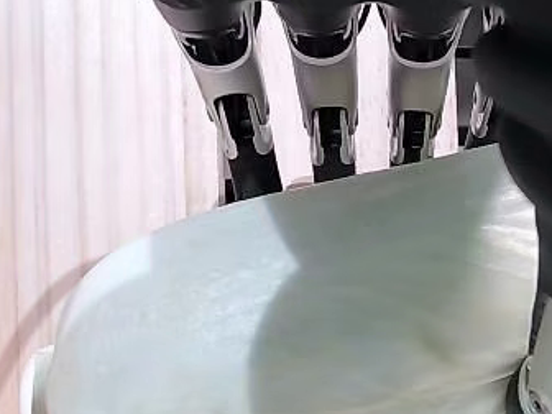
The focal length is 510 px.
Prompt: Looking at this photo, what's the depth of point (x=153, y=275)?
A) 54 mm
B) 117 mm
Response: B

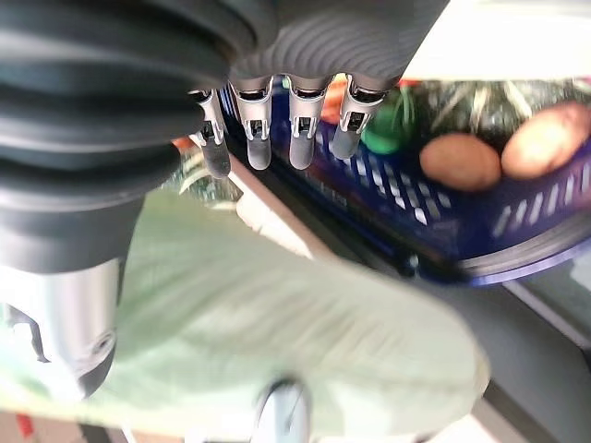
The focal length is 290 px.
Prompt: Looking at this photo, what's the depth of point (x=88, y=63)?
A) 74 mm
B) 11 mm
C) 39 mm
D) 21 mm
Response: C

